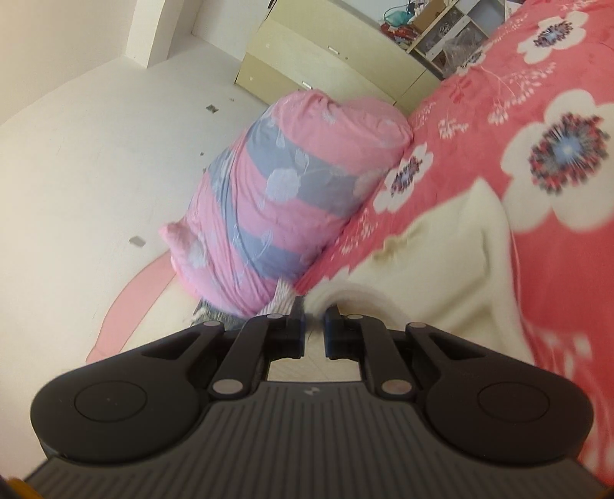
please estimate depth for the spot at pixel (377, 91)
[A] 1.6 ft
[B] 6.0 ft
[C] 3.1 ft
Answer: [B]
Quick one: how much further out is the spot at pixel (296, 84) than the spot at pixel (160, 252)?
[A] 4.6 ft
[B] 2.2 ft
Answer: [B]
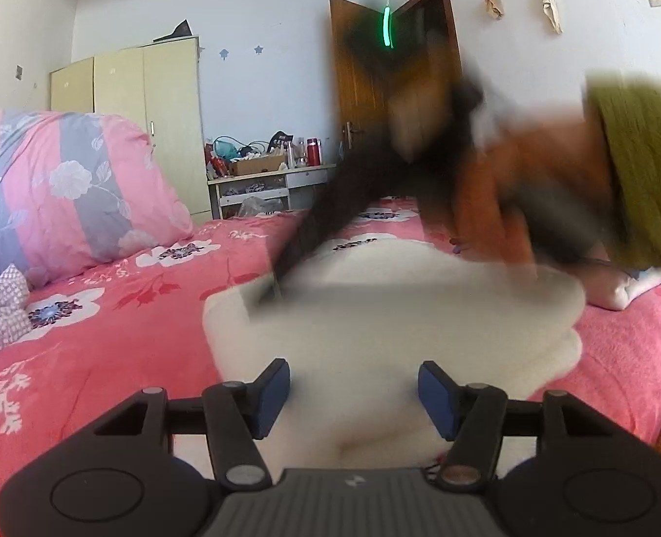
please estimate depth for the spot at pixel (92, 194)
[A] 4.6 ft
[B] 2.5 ft
[C] 1.4 ft
Answer: [B]
Quick one: how much further out is the spot at pixel (315, 107) than the spot at pixel (578, 468)?
[A] 65.3 ft
[B] 17.0 ft
[C] 33.3 ft
[D] 8.6 ft
Answer: [D]
